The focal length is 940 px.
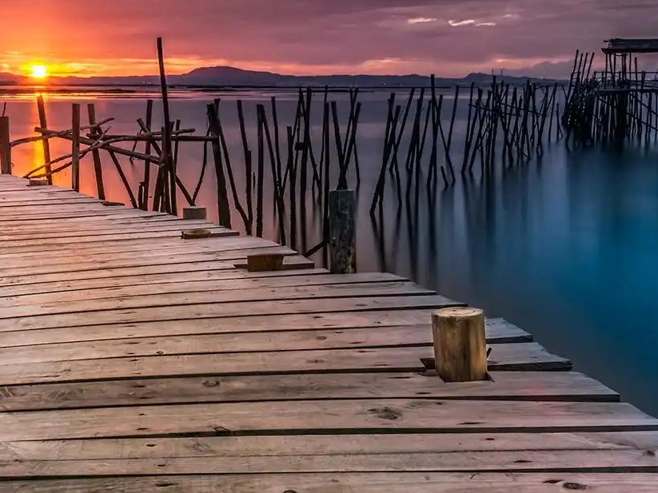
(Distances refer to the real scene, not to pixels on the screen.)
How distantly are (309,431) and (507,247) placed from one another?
56.8 ft

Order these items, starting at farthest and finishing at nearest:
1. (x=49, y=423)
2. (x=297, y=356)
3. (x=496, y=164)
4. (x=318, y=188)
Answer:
(x=496, y=164) > (x=318, y=188) > (x=297, y=356) > (x=49, y=423)

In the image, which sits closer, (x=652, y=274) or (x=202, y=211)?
(x=202, y=211)

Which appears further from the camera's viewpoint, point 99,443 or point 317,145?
point 317,145

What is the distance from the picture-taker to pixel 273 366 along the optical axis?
418 cm

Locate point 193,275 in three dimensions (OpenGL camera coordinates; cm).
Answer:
(-90, -19, -625)

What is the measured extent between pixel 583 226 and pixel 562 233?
111cm

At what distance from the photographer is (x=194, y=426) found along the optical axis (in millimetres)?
3476

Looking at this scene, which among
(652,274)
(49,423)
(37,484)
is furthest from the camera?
(652,274)

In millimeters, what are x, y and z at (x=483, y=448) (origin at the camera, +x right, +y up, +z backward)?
(511, -676, -3309)

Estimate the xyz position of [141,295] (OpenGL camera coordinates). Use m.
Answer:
(-1.13, -0.29, -5.65)

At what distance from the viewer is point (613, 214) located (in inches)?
969

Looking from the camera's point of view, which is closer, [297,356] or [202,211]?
[297,356]

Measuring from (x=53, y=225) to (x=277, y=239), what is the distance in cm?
1244

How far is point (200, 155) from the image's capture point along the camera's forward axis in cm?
4238

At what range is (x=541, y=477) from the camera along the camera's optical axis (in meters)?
3.09

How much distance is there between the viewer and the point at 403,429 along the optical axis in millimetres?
3481

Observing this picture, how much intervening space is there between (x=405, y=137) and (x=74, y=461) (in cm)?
5644

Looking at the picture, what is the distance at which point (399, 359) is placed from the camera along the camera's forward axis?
4308mm

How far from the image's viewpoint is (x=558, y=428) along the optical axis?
3.51 m

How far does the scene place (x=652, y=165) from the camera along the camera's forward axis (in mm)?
35722

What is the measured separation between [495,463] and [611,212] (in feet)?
74.9

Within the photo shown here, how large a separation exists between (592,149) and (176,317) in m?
39.8
